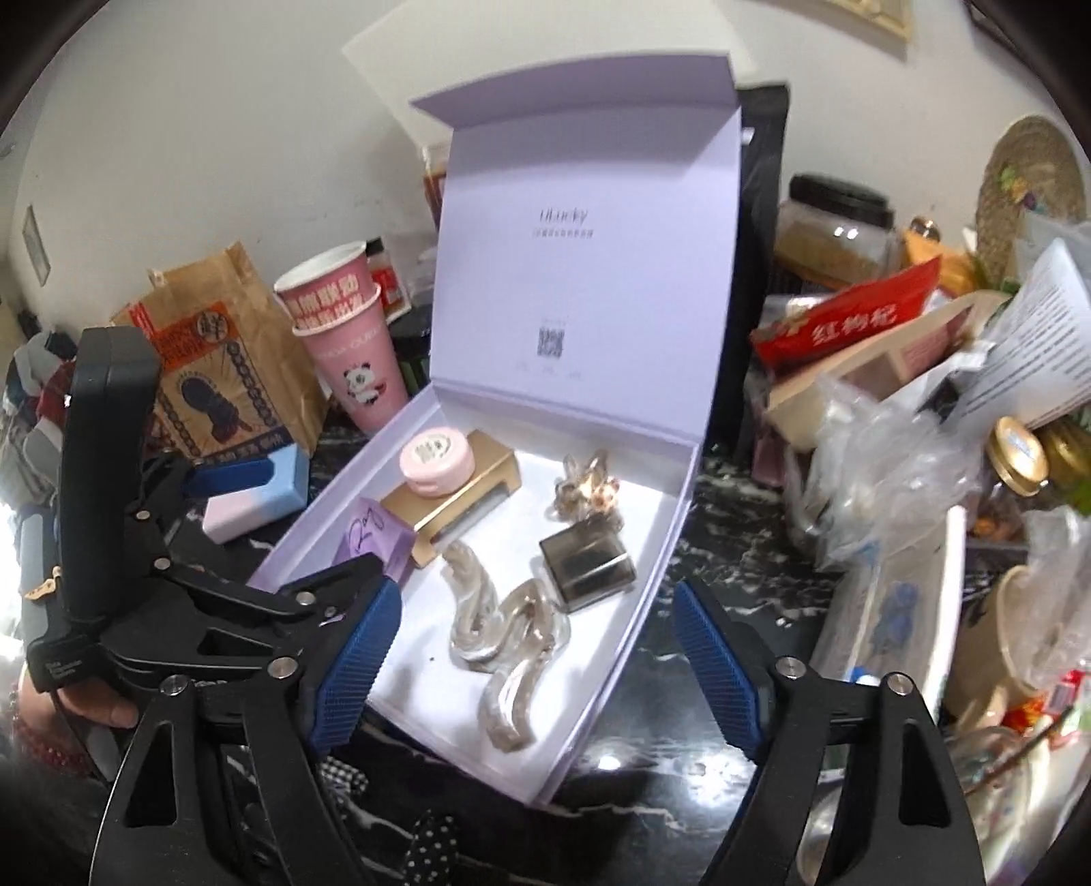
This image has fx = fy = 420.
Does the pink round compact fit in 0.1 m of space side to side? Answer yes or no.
Yes
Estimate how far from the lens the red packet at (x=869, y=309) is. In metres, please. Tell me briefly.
Maybe 0.19 m.
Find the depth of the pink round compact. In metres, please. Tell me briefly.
Roughly 0.26 m from the viewpoint.
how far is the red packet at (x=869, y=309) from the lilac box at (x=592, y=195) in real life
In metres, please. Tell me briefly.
roughly 0.19 m
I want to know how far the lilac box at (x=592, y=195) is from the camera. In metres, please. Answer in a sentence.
The lilac box at (x=592, y=195) sits about 0.23 m away.
